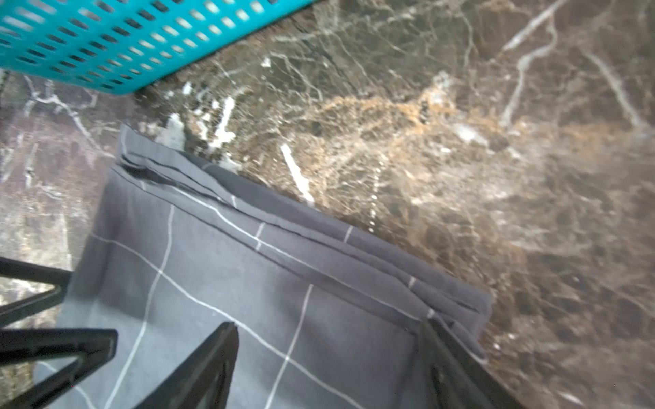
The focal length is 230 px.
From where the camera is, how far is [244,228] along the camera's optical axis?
139mm

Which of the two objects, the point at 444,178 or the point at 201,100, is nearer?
the point at 444,178

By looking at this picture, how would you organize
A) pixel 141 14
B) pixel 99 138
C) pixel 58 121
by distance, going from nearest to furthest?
pixel 141 14
pixel 99 138
pixel 58 121

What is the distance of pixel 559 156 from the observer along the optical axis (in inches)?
3.83

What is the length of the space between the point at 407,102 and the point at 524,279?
9.3 centimetres

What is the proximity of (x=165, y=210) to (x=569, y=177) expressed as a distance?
8.78 inches

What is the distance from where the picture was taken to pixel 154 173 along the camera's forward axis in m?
0.169

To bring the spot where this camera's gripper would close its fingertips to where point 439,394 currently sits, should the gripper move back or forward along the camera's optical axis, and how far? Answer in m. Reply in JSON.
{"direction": "back", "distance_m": 0.018}

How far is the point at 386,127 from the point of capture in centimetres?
12.3

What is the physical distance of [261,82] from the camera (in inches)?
6.10

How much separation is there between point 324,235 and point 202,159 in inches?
4.20

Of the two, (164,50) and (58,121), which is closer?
(164,50)

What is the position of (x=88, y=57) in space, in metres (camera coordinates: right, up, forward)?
(-0.152, 0.089, 0.148)

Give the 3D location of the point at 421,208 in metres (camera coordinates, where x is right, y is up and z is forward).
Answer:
(0.048, -0.001, 0.113)

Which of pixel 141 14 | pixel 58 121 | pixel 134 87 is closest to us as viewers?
pixel 141 14

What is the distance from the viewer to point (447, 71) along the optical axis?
0.116 meters

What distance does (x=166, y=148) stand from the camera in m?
0.161

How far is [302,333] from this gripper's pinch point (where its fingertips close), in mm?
34

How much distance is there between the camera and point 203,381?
71 mm

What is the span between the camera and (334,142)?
0.132 m

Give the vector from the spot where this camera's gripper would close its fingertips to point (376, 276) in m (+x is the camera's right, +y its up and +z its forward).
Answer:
(0.025, 0.018, 0.017)

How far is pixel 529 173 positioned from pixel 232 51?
0.194m

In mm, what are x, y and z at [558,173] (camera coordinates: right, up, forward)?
(99, 12, 97)

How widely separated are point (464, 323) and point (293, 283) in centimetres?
8.3

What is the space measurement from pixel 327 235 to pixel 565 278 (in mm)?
101

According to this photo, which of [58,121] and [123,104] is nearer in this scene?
[123,104]

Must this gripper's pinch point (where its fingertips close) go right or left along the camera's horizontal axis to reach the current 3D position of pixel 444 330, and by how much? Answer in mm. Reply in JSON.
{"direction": "right", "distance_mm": 44}
